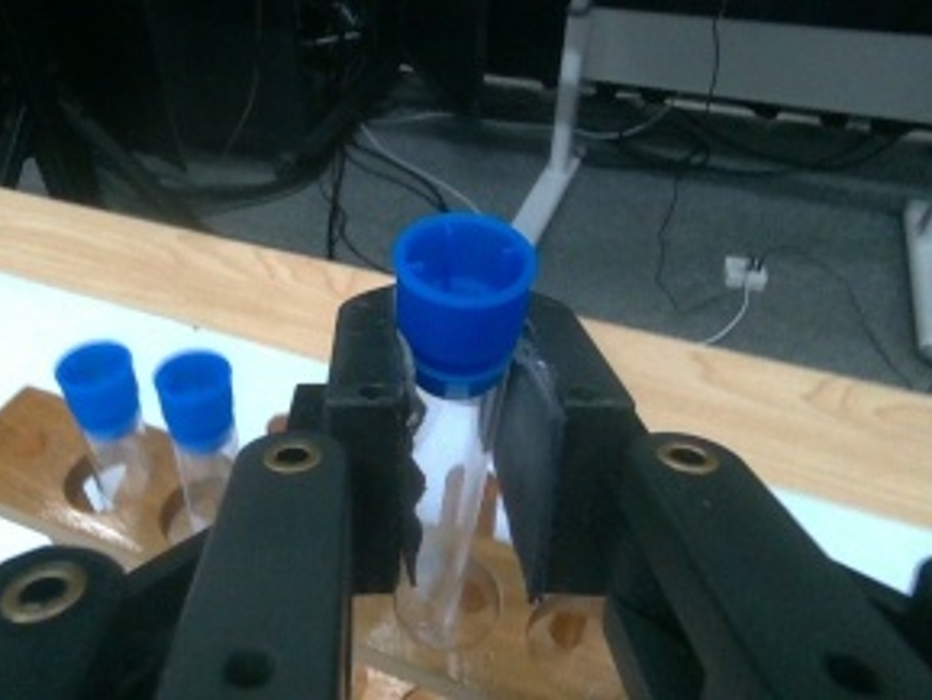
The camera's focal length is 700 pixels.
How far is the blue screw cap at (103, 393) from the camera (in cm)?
15.6
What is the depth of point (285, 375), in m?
0.324
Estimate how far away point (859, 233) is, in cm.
145.0
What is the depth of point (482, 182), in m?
1.687
